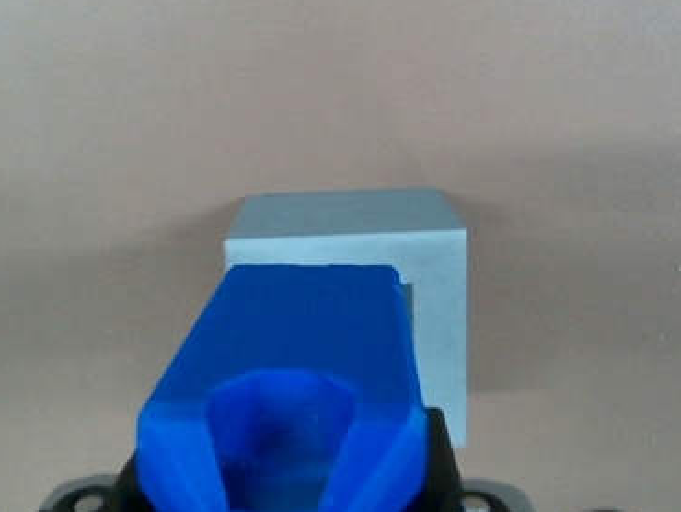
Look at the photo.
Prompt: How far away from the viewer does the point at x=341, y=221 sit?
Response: Looks like 28cm.

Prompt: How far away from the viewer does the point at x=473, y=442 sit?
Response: Looks like 38cm.

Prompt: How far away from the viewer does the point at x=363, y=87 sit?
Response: Looks like 32cm.

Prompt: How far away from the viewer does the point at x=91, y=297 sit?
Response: Looks like 35cm.

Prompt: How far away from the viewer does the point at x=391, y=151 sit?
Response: Looks like 33cm.

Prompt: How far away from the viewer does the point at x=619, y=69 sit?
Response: Looks like 32cm.

